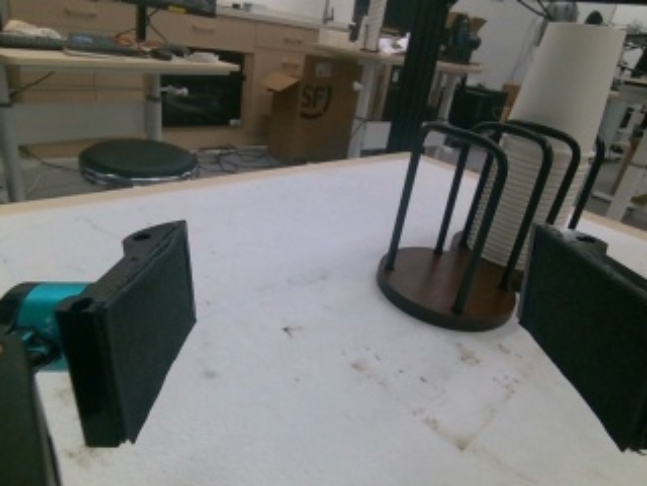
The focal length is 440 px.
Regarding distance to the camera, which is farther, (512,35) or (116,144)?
(512,35)

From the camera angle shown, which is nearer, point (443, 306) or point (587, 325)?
point (587, 325)

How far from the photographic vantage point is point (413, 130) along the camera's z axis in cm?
161.4

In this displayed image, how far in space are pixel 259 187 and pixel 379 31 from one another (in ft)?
7.009

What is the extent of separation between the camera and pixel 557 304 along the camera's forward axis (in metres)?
0.093

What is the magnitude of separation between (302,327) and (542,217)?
218mm

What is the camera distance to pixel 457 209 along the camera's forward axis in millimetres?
548

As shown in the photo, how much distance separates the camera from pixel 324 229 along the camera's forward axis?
1.412 feet

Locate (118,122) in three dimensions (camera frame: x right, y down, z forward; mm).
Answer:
(-923, -541, 1954)

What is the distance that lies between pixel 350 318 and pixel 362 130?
90.45 inches

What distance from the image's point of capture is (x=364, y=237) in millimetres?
428

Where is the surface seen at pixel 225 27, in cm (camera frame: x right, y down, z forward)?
(-59.8, -131.3, 265.9)

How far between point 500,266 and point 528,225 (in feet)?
0.213

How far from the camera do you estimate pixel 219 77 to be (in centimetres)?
276.2

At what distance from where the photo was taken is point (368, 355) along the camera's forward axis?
27.1cm

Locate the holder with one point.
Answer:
(455, 290)

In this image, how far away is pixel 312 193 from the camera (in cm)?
52.1

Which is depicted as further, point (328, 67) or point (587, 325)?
point (328, 67)
